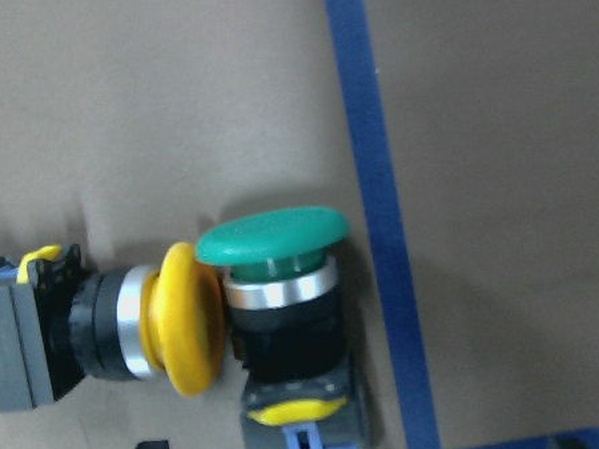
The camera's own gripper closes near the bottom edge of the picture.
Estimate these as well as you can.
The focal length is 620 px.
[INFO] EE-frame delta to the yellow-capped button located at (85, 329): left: 0.069 m; up: 0.032 m; back: 0.004 m
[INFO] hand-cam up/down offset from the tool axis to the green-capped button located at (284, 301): up: 0.040 m
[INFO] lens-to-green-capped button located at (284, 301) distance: 0.148 m
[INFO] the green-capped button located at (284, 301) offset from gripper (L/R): left: 0.019 m
